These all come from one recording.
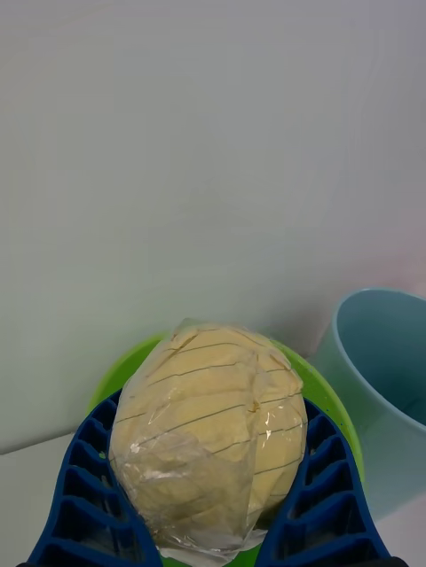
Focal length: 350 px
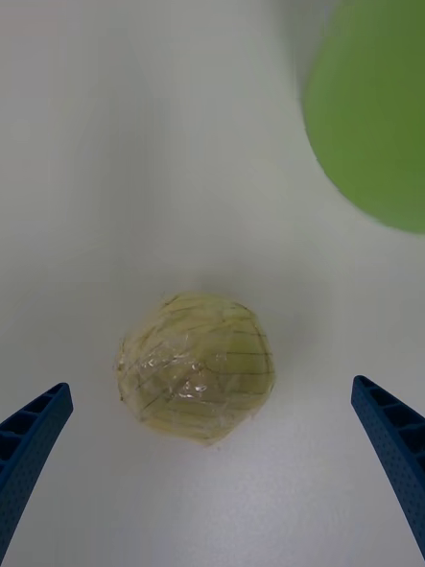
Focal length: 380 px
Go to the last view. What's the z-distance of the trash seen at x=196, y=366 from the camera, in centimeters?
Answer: 13.9 centimeters
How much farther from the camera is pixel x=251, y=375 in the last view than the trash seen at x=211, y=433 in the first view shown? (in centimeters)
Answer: 6.4 centimeters
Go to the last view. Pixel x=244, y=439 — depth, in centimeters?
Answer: 19.7 centimeters
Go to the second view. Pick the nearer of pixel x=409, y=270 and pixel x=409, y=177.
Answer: pixel x=409, y=177
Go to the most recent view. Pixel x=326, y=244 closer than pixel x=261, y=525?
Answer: no
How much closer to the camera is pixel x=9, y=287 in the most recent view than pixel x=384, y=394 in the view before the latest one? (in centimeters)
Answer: 20.3 centimeters
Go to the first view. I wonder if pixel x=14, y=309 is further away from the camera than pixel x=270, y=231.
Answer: no
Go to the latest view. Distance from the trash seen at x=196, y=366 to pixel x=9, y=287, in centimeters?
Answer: 12.8 centimeters
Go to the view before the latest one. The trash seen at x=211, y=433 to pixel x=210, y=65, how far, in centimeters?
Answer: 24.3 centimeters
